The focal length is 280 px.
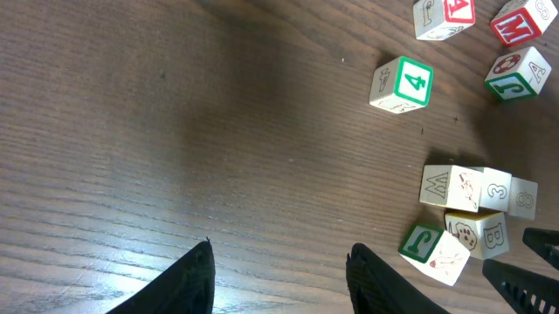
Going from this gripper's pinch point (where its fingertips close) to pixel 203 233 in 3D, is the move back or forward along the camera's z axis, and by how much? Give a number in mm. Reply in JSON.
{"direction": "forward", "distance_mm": 86}

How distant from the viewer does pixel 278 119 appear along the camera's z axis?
0.198 meters

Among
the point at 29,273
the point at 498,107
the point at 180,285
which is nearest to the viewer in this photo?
the point at 180,285

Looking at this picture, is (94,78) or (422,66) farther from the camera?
(422,66)

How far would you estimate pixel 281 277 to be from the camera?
0.641 ft

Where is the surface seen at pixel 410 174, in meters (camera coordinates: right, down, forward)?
(0.104, 0.013, 0.228)

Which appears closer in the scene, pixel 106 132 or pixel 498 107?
pixel 106 132

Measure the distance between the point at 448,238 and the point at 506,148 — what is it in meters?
0.126

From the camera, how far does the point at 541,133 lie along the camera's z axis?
0.273m

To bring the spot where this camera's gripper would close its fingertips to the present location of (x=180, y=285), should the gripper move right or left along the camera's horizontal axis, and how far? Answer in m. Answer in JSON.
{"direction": "left", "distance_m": 0.023}

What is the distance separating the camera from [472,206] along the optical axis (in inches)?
8.15

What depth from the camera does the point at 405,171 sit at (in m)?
0.227

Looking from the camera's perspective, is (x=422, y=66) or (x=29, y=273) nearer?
(x=29, y=273)

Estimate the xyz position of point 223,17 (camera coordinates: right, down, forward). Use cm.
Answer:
(-3.9, -9.5, 19.0)

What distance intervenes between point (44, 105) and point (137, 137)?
0.051 m

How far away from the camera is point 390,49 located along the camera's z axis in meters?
0.227

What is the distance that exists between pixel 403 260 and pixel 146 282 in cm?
18.6

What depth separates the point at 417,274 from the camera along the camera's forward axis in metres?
0.227

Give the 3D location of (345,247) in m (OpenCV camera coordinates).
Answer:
(0.047, 0.067, 0.210)

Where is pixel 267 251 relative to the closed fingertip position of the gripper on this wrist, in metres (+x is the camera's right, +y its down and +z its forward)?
(-0.008, 0.030, 0.098)

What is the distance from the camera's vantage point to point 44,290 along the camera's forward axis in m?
0.156

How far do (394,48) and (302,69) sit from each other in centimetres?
8.3

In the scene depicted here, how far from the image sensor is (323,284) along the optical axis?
204 mm

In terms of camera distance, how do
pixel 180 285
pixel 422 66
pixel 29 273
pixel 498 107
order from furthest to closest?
pixel 498 107, pixel 422 66, pixel 29 273, pixel 180 285

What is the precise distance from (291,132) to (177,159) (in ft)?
0.255

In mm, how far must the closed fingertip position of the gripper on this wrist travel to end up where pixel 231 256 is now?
101

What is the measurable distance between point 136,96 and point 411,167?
8.16 inches
